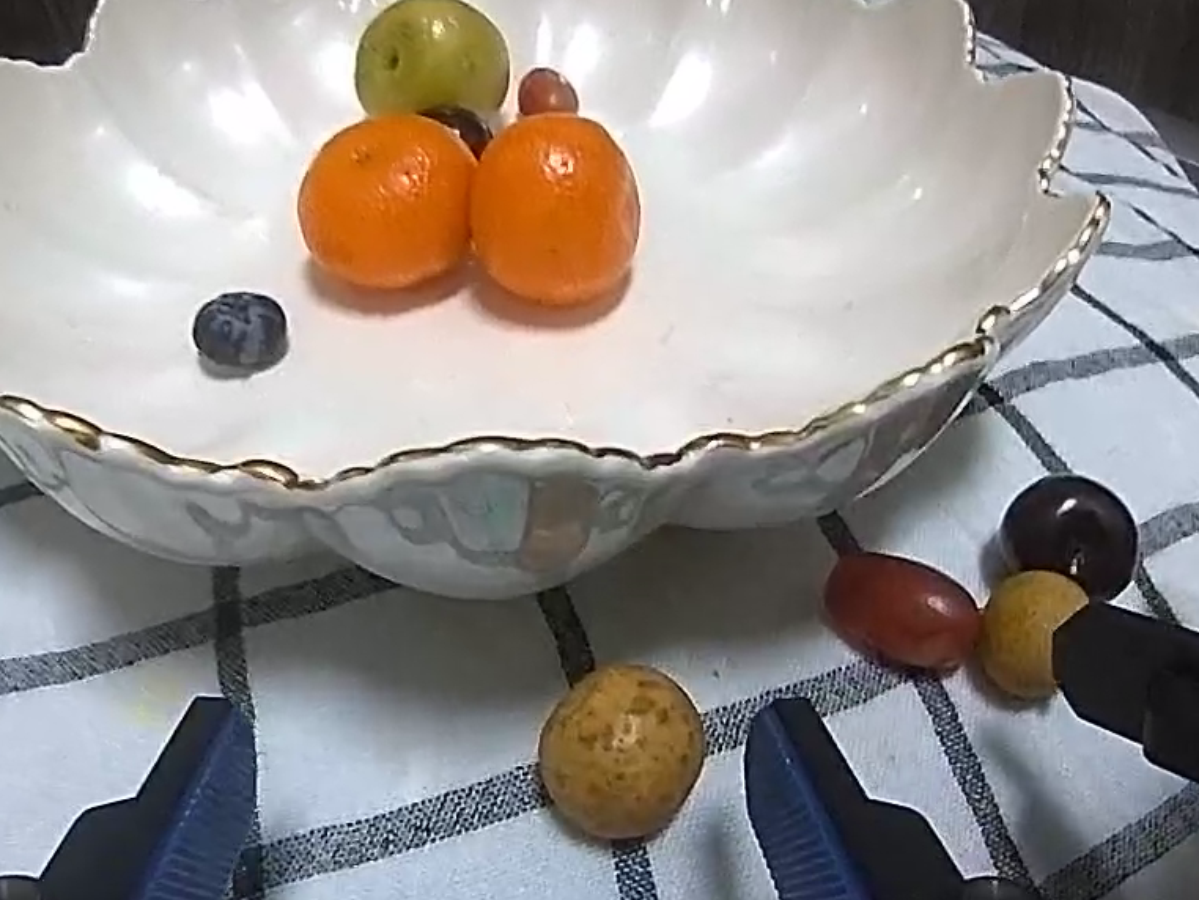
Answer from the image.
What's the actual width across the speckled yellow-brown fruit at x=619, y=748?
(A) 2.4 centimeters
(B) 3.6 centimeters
(A) 2.4 centimeters

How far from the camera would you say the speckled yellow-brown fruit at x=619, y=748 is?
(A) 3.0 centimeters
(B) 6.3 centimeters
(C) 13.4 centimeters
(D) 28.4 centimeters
(C) 13.4 centimeters

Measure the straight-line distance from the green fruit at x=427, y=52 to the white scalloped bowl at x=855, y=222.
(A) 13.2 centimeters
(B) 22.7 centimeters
(A) 13.2 centimeters

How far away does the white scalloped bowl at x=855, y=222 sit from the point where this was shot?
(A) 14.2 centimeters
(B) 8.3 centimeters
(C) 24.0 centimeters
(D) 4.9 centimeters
(C) 24.0 centimeters

